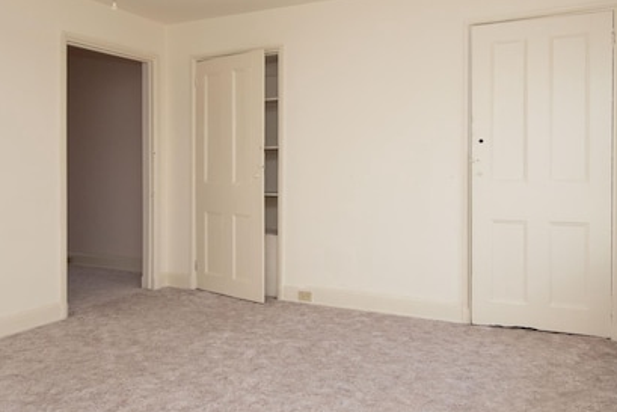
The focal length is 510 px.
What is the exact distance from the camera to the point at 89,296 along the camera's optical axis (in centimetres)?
455

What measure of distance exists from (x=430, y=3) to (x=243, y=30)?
164 cm

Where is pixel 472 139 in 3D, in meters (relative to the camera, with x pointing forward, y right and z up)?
(3.52, 1.15, 0.46)

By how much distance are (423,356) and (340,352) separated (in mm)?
483

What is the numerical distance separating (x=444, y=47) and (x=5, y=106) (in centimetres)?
304

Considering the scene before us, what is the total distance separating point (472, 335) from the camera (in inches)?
132

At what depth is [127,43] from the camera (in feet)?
14.3

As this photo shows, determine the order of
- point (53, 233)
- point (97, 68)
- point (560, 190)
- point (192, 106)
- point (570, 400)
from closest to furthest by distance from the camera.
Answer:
point (570, 400), point (560, 190), point (53, 233), point (192, 106), point (97, 68)

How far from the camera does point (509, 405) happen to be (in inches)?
94.9

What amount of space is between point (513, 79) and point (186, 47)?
2887mm

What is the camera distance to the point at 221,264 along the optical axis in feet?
14.9

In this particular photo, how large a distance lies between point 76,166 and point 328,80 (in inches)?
141

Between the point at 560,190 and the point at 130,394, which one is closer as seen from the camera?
the point at 130,394

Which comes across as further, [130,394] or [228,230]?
[228,230]

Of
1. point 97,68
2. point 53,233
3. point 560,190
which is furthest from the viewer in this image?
point 97,68

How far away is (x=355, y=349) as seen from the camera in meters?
3.15

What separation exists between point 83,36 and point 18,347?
7.49 feet

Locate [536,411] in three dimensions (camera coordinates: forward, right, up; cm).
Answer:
(235, 103, -92)

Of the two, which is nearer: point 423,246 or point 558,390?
point 558,390

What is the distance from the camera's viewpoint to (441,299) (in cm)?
370

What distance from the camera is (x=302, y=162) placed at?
4.19 meters

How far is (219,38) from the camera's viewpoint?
4490 mm

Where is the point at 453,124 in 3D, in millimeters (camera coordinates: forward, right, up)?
(3577, 1027, 579)
